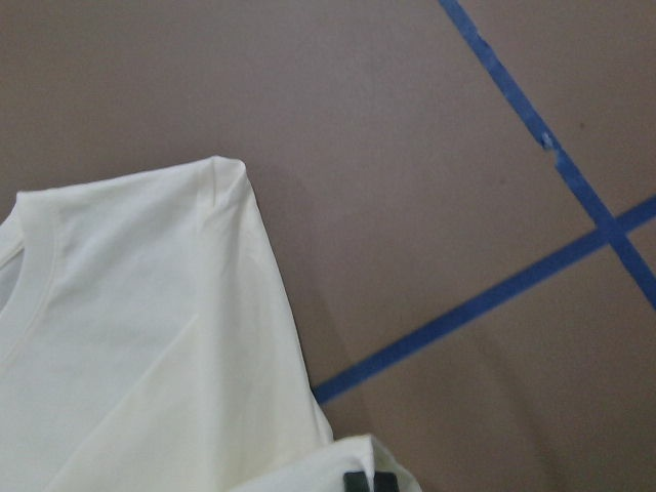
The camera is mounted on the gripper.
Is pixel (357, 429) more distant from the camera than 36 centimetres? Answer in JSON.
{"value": false}

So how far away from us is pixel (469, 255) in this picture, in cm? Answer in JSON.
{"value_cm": 26.3}

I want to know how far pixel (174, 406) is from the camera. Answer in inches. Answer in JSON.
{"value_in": 10.5}

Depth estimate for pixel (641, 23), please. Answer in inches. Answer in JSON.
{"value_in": 10.8}

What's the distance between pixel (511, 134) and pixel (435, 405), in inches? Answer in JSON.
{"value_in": 6.2}

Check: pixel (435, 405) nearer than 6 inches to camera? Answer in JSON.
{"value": false}

